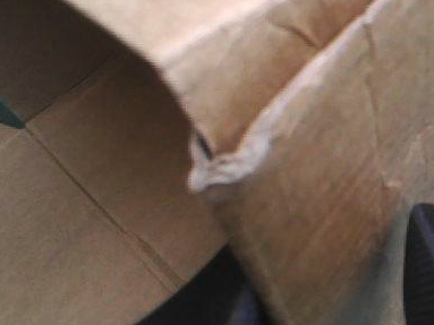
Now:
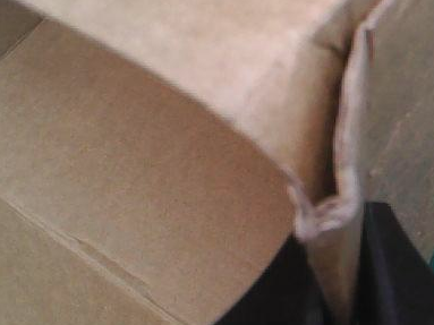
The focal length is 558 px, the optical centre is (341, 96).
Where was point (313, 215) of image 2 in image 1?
moved
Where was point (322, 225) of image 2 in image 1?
moved
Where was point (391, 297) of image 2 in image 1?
on the gripper
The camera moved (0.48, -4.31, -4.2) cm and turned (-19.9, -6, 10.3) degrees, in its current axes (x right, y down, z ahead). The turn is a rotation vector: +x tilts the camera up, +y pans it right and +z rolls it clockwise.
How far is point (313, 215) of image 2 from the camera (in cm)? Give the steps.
Same point in image 1: it moved, so can't triangulate
Estimated depth ~ 8.5 cm
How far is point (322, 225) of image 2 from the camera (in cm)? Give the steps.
Same point in image 1: it moved, so can't triangulate
Estimated depth ~ 8.4 cm
